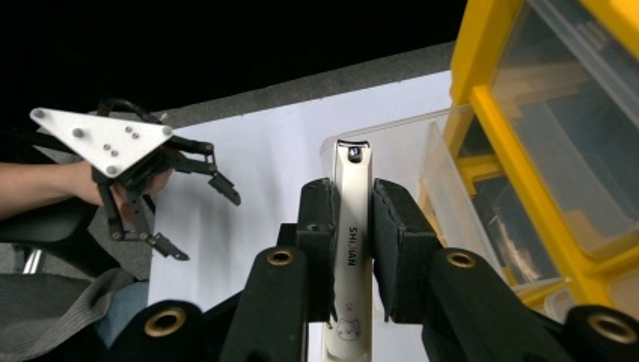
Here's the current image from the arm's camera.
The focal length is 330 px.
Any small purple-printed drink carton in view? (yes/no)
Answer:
No
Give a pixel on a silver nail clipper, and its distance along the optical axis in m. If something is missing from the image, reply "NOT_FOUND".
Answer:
(350,162), 0.091 m
